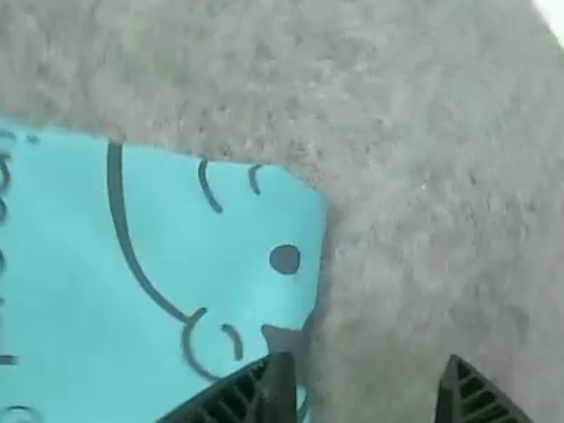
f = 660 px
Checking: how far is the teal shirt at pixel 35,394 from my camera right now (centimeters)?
17.6 cm.
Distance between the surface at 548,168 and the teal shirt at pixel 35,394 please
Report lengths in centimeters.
20.0 cm.
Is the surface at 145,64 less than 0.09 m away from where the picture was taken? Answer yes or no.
No.
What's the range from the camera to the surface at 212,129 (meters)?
0.216 m.
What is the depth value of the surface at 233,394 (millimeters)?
116 mm.
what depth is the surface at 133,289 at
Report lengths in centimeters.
19.0 cm.
